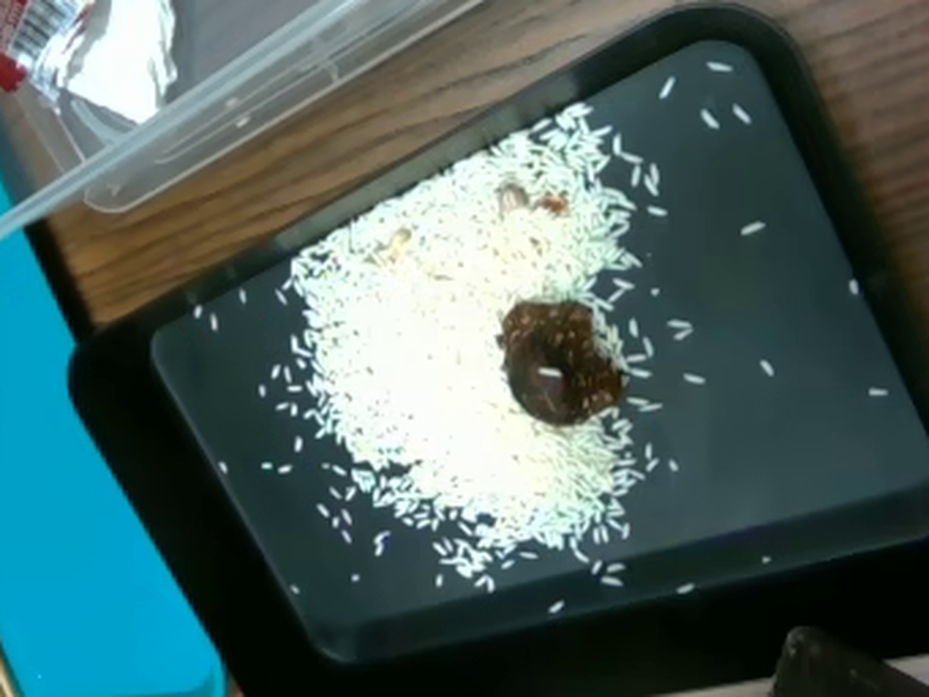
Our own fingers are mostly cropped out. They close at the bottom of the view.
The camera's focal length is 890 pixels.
[request] Please say whether the teal tray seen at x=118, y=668 lies to the right of the robot's hand. True or false?
[reply] False.
[request] How far should I advance the hand so its fingertips are level with the teal tray? Reply in plain English.
[reply] Around 27.0 centimetres to go.
